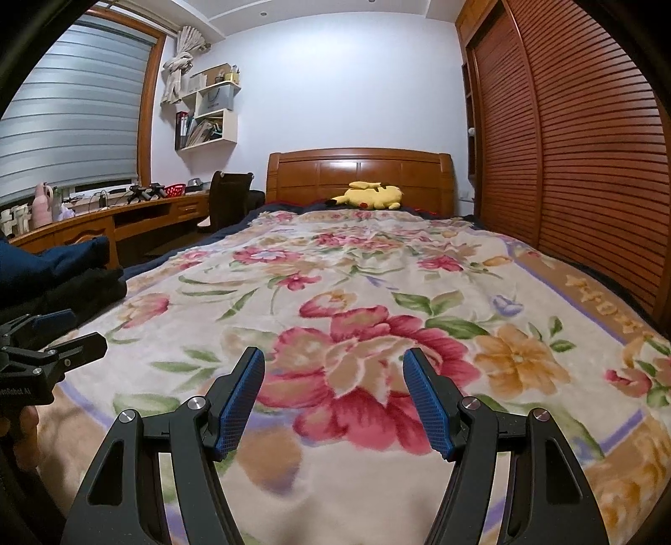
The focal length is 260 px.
[request] Report the depth value at the point at 196,232. Use centimetres. Digits only.
[reply] 159.8
[request] What's the additional depth of the point at 458,307 compared with the point at 375,421 (centimetres)? Digits only.
[reply] 20.7
[request] Judging by depth only, is the point at 277,478 nearer to the viewer than the point at 453,124? (yes/no)
[reply] Yes.
[request] I want to know how far the point at 513,167 is from the camera. Use centimetres. Digits only.
[reply] 97.4
[request] Distance, the point at 453,124 to the point at 366,404 (centimetres)? Digits only.
[reply] 215.6
[request] I'd like the distance from the camera to the point at 366,404. Use centimetres. Digits only.
[reply] 21.2
[request] dist the point at 513,167 to the point at 196,232 (centimetres)? Digits only.
[reply] 197.2
